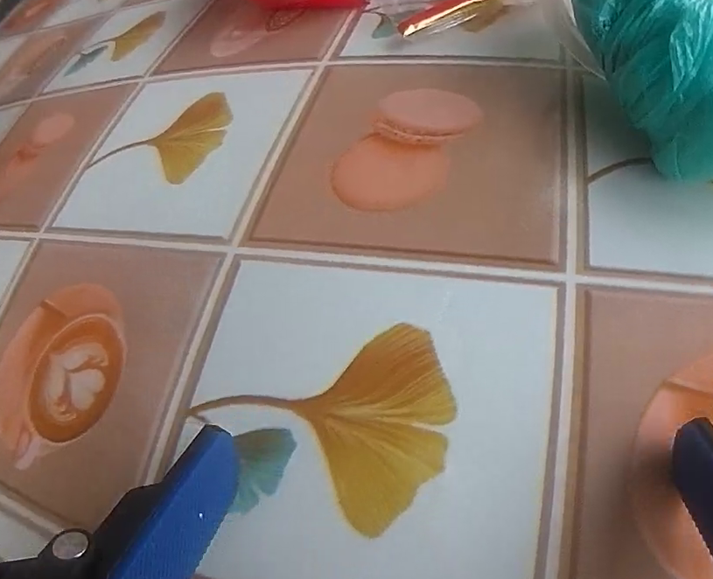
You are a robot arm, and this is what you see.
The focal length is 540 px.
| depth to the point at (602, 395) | 111 millimetres |
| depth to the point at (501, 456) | 110 millimetres |
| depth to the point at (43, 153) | 227 millimetres |
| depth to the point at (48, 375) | 152 millimetres |
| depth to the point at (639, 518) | 94 millimetres |
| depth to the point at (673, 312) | 117 millimetres |
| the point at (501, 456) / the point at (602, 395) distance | 27 millimetres |
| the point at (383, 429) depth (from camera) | 120 millimetres |
